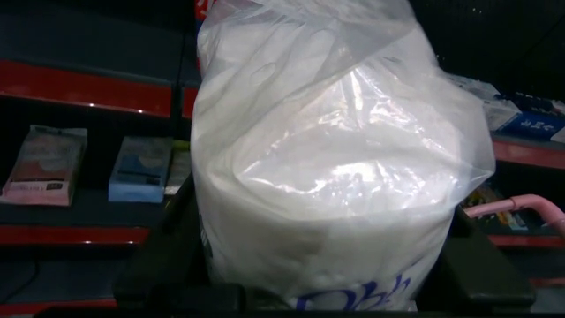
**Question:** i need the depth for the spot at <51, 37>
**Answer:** 14.1in

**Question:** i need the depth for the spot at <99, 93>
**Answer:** 13.8in

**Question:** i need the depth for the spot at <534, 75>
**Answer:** 32.7in

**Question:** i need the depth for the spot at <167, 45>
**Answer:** 16.4in

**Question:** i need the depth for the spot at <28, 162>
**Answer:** 25.4in

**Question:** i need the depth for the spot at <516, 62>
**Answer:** 31.3in

